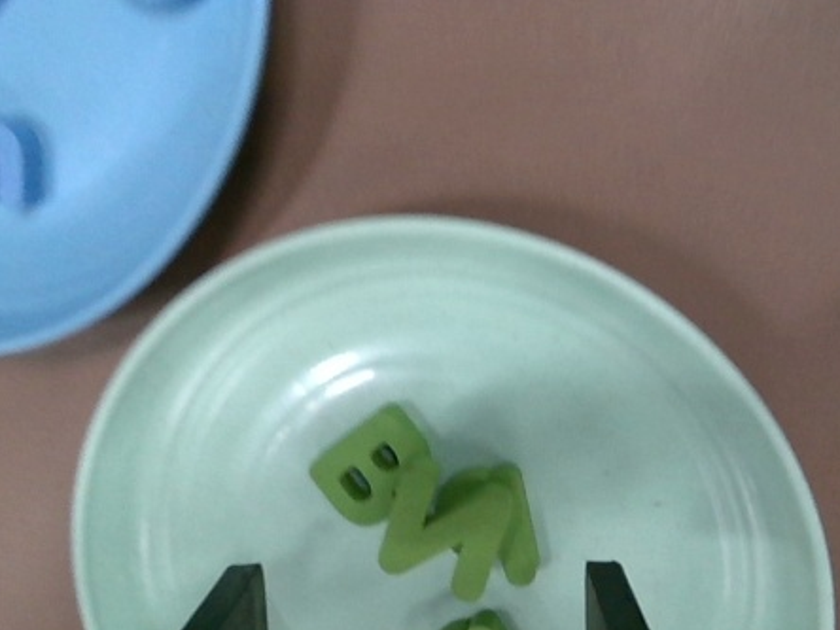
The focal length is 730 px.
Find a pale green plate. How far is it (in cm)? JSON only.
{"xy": [530, 356], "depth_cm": 19.1}
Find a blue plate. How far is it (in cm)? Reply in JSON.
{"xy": [25, 42], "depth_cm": 20.2}
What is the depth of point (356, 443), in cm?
19.7
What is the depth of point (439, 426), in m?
0.201
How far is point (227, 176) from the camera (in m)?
0.205
